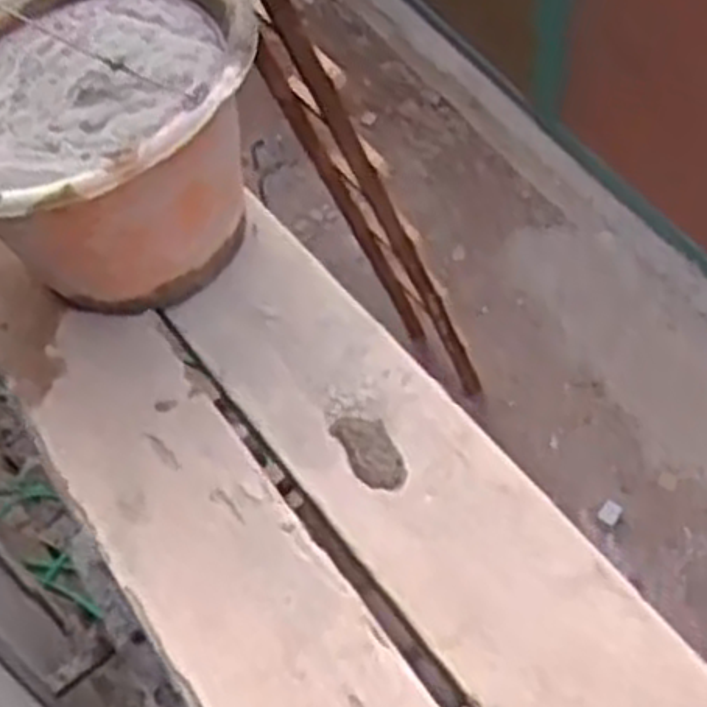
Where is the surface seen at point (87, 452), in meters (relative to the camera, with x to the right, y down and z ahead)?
(-0.178, 0.066, 0.798)

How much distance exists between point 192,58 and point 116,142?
0.10 metres

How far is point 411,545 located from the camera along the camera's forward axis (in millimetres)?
730

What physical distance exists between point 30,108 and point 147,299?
0.509 feet

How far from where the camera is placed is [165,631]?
0.70m

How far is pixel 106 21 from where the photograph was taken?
871 mm

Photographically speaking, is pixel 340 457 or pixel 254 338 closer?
pixel 340 457

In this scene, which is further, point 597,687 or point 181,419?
point 181,419

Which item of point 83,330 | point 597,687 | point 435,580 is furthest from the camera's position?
point 83,330

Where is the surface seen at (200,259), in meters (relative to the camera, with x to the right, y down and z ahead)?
(-0.112, -0.070, 0.862)

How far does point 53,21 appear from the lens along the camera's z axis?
2.829 feet

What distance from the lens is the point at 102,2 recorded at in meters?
0.88

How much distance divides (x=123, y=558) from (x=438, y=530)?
0.20 m

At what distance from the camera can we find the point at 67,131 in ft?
2.60

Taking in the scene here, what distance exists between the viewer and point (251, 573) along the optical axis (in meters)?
0.73

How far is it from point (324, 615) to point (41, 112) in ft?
1.28

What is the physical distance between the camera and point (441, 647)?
27.05 inches

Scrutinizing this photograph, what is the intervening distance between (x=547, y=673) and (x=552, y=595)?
48mm

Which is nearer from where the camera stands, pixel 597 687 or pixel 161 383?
pixel 597 687

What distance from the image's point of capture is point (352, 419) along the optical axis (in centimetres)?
78.4

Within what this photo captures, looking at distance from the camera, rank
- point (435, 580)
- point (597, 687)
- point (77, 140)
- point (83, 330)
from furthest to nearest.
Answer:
point (83, 330) → point (77, 140) → point (435, 580) → point (597, 687)

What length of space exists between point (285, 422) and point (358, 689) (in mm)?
204

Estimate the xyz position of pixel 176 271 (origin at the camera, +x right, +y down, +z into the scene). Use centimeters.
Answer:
(-12.6, -5.9, 84.2)
